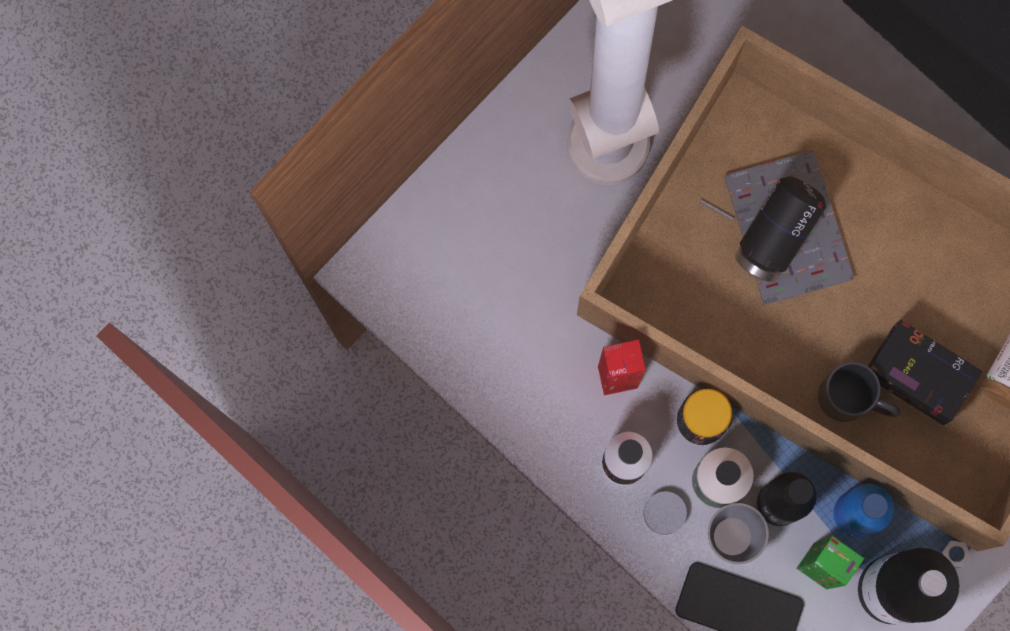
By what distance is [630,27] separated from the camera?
8.025 feet

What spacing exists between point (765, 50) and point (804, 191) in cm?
18.6

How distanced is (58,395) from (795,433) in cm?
135.5

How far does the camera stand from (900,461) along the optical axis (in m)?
3.060

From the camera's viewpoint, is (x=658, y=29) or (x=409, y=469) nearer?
(x=658, y=29)

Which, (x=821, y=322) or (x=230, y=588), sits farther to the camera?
(x=230, y=588)

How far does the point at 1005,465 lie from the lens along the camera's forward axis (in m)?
3.059

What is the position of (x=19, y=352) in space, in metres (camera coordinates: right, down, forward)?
(-0.781, 0.060, 3.805)

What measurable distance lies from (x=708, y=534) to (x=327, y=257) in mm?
610

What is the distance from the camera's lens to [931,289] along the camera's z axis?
121.72 inches

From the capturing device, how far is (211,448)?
12.405 feet

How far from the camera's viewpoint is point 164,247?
3.827 metres

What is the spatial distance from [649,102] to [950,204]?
46.8 centimetres

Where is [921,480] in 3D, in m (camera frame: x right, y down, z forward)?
(0.538, 0.214, 3.057)

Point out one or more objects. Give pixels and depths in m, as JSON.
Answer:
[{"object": "jar", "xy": [779, 229], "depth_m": 3.000}]

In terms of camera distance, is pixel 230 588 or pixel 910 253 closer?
pixel 910 253

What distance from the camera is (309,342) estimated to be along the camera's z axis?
3804 mm

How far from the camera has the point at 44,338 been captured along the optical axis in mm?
3808
